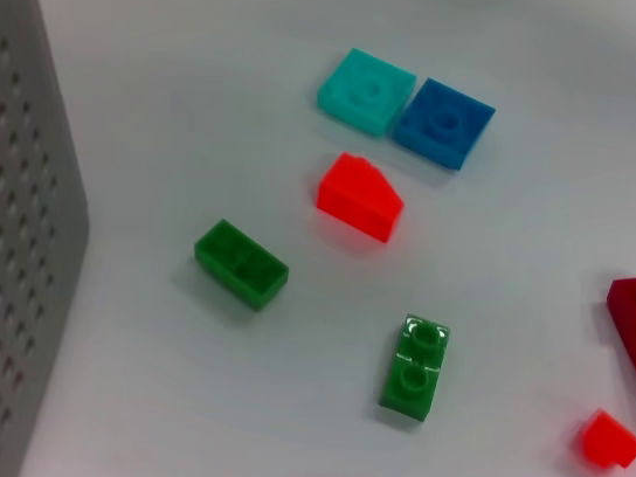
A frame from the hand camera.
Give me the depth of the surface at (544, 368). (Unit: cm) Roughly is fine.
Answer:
approx. 25 centimeters
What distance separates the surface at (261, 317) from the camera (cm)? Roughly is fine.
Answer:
approx. 25 centimeters
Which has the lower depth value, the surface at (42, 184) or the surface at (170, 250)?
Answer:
the surface at (42, 184)
